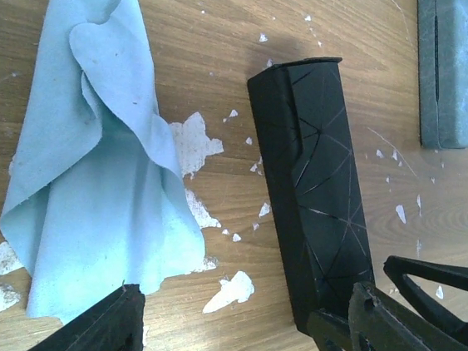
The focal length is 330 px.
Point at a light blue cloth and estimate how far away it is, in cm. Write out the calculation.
Location: (96, 216)
Opposite edges: (13, 166), (166, 123)
Apparent size = √((166 - 13)² + (166 - 123)²) = 159 px
Actual size ≈ 6.0 cm
Distance = focal length × actual size / apparent size = 330 × 6.0 / 159 = 12.5 cm
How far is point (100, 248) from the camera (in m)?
0.136
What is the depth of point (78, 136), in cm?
12.6
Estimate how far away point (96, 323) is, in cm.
7.0
